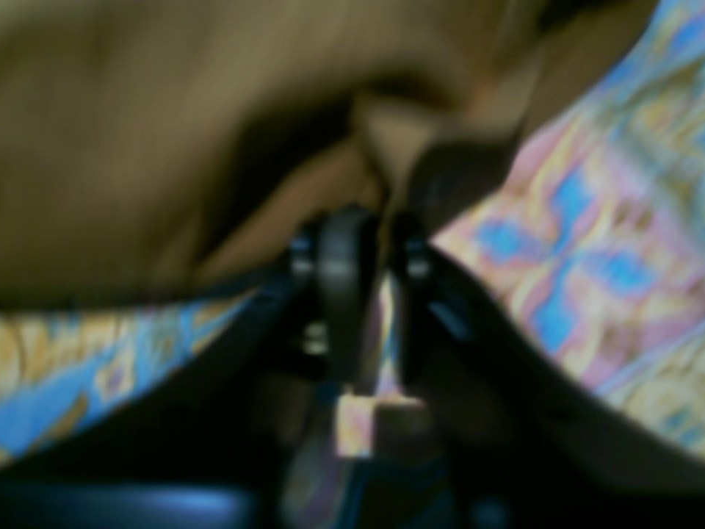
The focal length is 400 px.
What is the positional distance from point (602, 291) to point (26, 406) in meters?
0.18

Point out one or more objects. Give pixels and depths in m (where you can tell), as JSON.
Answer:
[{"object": "t-shirt", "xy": [82, 147]}, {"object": "table", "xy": [633, 256], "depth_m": 0.132}]

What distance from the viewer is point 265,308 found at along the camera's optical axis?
0.264 feet

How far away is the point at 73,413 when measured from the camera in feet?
0.39

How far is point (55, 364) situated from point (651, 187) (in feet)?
0.67

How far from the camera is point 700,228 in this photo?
13.4 centimetres

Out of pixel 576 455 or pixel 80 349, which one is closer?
pixel 576 455

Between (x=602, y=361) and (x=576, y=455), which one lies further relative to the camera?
(x=602, y=361)

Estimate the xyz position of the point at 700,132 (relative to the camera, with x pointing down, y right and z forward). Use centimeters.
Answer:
(-4.9, 13.1, 14.5)

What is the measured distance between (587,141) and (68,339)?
0.18 metres

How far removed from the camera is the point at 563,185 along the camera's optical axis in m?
0.14

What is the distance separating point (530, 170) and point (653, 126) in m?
0.06

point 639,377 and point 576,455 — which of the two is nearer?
point 576,455

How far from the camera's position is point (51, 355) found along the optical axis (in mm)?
122

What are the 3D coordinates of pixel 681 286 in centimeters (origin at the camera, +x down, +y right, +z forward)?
(0.7, 10.9, 12.8)

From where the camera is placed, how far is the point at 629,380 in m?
0.12

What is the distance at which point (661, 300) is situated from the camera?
5.01 inches

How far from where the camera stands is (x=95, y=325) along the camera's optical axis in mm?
121
